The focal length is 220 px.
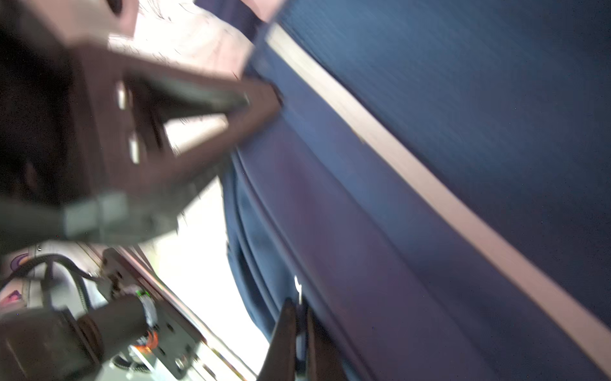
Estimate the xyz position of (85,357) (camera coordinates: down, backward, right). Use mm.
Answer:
(162, -222, -230)

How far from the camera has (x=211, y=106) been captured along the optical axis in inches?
4.02

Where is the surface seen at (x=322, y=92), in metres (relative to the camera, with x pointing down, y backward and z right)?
(-0.041, -0.097, 0.008)

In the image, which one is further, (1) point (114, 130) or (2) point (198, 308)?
(2) point (198, 308)

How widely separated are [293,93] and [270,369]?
0.323ft

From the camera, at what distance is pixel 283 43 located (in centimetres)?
10.5

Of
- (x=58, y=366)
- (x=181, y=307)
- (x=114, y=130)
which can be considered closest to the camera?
(x=114, y=130)

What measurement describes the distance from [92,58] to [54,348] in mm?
285

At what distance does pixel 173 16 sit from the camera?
10.04 inches

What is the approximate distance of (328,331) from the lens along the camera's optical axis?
78mm

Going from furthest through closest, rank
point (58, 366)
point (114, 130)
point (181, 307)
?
point (181, 307)
point (58, 366)
point (114, 130)

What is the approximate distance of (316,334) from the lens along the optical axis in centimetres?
7.3

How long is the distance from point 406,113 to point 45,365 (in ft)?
1.138

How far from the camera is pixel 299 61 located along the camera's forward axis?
0.102m

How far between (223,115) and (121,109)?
0.040m

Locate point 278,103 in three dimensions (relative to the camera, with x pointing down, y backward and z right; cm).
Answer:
(-3.7, -9.7, -1.2)

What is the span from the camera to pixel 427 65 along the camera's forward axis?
0.251 ft

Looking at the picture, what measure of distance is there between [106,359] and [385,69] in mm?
367

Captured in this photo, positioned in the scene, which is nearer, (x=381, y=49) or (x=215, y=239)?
(x=381, y=49)

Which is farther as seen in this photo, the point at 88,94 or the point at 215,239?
the point at 215,239

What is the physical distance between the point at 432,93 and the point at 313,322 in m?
0.086

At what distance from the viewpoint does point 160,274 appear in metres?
0.295

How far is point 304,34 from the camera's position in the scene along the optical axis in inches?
3.96
